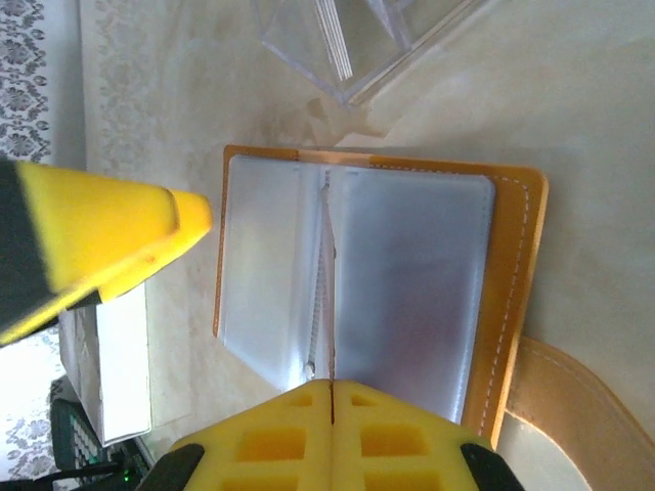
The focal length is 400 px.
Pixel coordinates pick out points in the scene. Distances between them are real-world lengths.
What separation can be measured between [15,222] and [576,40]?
0.459 ft

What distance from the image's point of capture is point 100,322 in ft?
1.09

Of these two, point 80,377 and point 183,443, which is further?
point 80,377

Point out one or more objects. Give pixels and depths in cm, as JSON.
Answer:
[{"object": "holder", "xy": [512, 266], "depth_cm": 9.5}]

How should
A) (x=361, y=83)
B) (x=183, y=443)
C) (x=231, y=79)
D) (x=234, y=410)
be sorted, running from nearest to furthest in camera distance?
(x=183, y=443)
(x=361, y=83)
(x=231, y=79)
(x=234, y=410)

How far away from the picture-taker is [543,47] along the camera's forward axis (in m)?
0.09

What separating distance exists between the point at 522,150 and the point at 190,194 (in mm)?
127

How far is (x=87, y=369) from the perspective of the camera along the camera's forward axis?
0.38 meters

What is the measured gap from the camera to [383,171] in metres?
0.12

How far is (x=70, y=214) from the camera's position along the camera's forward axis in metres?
0.10

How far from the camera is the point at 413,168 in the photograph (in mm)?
120

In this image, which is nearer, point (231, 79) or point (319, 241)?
point (319, 241)

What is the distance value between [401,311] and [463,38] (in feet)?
0.25

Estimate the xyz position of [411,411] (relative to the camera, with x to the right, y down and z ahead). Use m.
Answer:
(0.016, 0.030, 0.074)

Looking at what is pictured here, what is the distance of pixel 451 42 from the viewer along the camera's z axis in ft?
0.37

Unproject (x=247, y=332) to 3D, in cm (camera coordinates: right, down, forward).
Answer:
(-3.9, 4.0, 19.3)

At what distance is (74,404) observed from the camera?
0.59 meters

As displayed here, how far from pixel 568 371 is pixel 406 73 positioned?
0.308 ft
